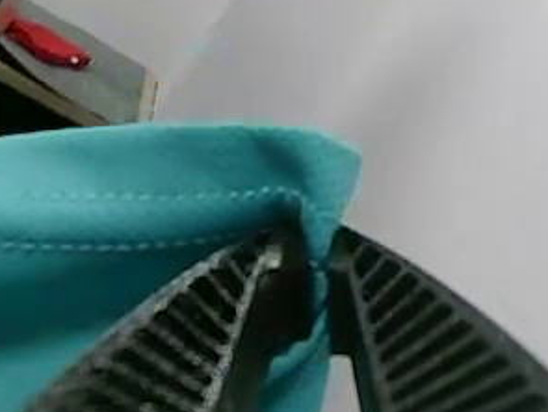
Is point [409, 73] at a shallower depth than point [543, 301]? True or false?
False
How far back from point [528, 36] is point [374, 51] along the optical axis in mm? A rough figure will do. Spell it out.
Two hundred forty-seven millimetres
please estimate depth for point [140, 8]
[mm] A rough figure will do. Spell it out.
One thousand five hundred seventy-two millimetres
